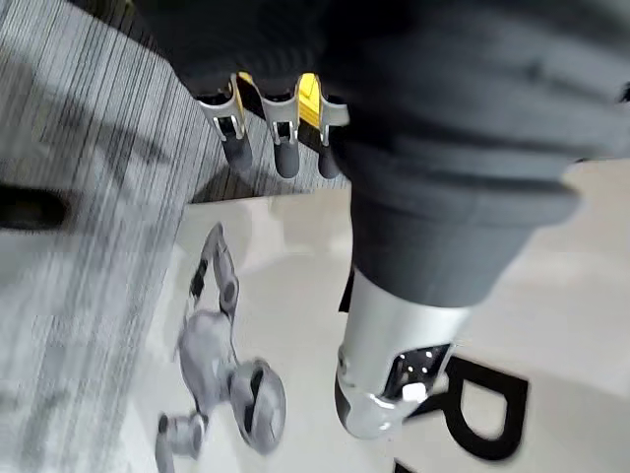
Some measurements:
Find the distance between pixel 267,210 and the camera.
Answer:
32.5 cm.
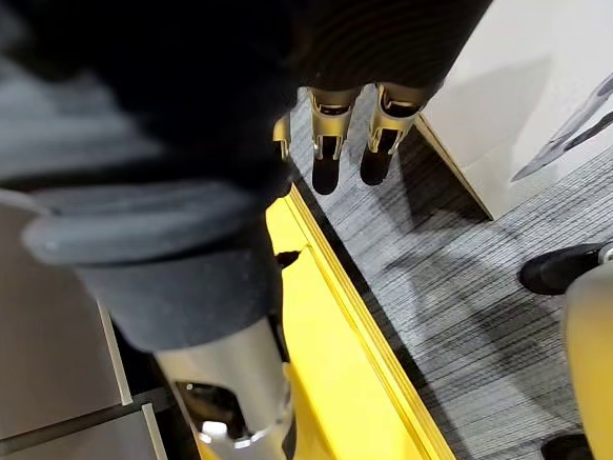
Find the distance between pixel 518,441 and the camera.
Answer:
46.9 cm.
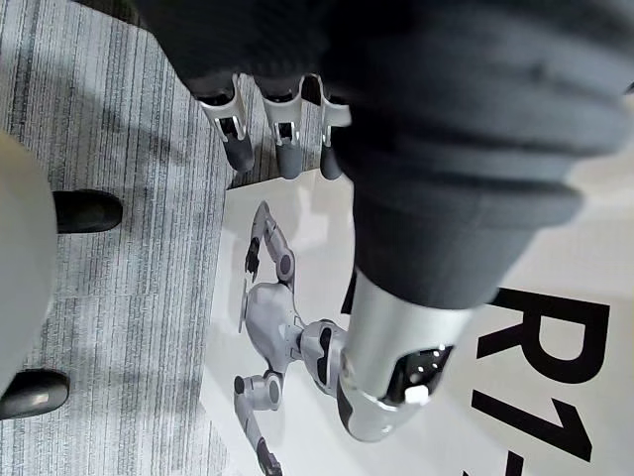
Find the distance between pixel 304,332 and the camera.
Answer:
32.3 cm.
